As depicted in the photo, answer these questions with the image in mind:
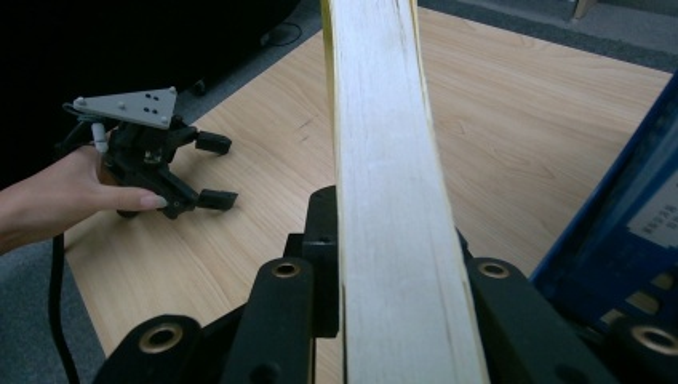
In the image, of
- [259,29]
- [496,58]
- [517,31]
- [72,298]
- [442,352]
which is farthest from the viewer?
[259,29]

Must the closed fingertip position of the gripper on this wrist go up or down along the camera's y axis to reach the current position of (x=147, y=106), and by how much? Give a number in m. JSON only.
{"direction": "up", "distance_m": 0.087}

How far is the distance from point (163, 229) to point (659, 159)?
0.423 metres

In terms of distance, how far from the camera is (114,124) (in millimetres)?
330

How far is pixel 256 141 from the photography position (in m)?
0.447

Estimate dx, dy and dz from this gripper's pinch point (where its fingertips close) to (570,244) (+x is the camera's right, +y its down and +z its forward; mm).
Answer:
(140, 27, 108)

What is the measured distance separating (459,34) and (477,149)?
212 mm

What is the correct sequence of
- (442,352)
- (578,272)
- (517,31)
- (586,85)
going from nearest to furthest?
(442,352) → (578,272) → (586,85) → (517,31)

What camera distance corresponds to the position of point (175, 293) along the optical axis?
13.60 inches

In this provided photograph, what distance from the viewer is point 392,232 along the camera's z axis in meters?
0.069

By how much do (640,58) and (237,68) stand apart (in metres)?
1.583

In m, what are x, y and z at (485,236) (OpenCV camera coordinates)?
(0.132, 0.039, 0.310)

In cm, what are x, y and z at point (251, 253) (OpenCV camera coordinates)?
(-8.7, 6.3, 35.3)

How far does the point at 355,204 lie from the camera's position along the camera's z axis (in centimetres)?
7.2

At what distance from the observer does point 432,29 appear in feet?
1.648

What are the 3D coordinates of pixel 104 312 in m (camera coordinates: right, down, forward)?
(-0.238, 0.124, 0.352)

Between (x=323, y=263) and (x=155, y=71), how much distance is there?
1.548 m

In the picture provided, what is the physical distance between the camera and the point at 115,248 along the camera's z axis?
39.7 centimetres

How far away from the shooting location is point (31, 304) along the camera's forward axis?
1.158m

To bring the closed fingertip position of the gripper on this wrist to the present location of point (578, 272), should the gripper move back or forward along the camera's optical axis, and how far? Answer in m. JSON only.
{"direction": "forward", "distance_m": 0.100}

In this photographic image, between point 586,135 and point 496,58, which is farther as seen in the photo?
point 496,58

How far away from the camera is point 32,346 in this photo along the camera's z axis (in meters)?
1.066

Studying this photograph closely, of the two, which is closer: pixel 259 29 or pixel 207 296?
pixel 207 296

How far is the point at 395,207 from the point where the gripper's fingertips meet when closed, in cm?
4.1

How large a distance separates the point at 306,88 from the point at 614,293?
1.335 ft

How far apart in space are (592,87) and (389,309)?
43.7cm
